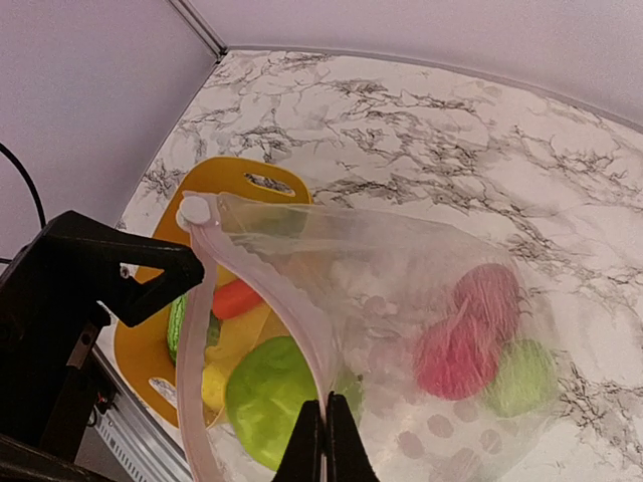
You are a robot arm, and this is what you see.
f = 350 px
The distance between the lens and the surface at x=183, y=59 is 72.2 cm.
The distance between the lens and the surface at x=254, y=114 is 59.9 cm.
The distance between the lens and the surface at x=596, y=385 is 26.5 cm.
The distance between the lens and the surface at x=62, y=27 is 46.3 cm.
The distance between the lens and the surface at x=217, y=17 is 66.4 cm.
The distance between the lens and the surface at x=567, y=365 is 28.8 cm.
